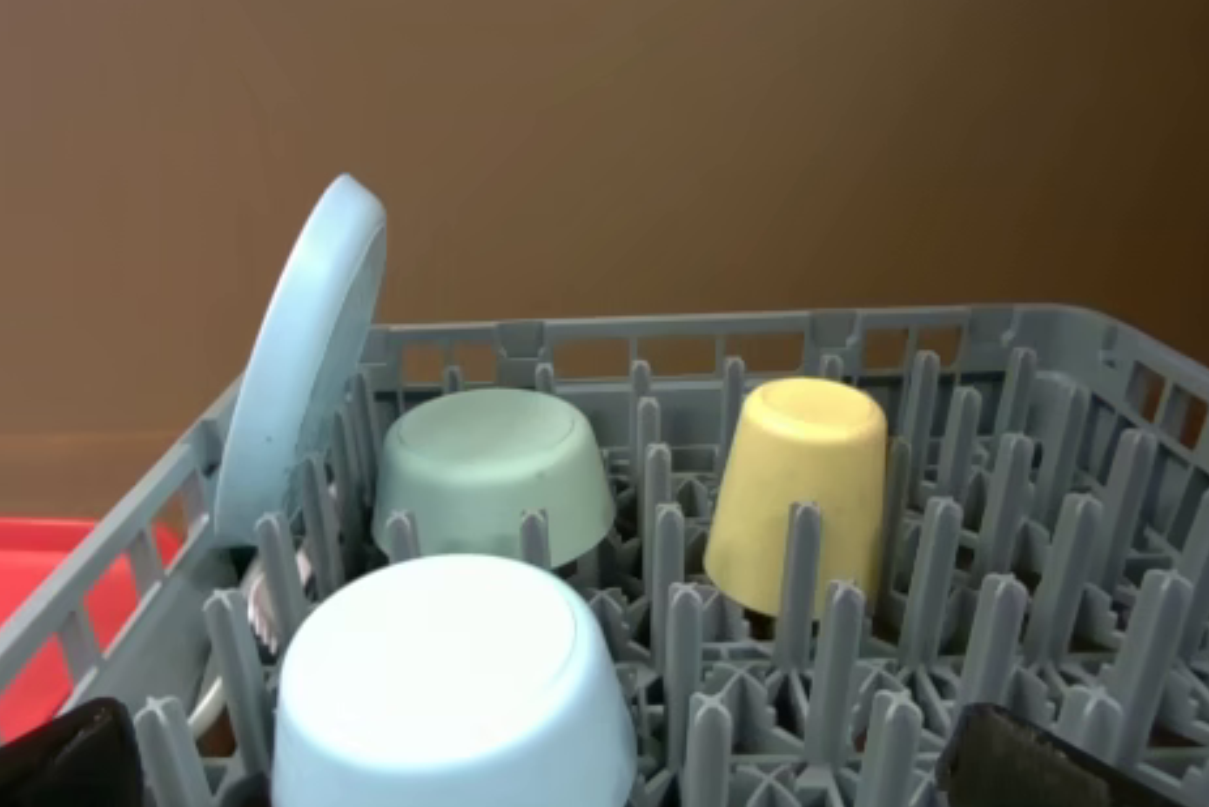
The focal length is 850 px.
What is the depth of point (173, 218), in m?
0.592
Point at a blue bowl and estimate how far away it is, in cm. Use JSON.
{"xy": [453, 724], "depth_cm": 22.9}
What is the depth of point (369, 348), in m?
0.530
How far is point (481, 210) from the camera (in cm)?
58.6
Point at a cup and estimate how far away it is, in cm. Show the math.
Pixel: (802, 489)
Endpoints: (718, 492), (885, 503)
Apparent size = √((885 − 718)² + (503 − 492)²) = 167 px
Real size ≈ 6.8 cm
Distance = focal length × real size / apparent size = 850 × 6.8 / 167 = 34.6 cm
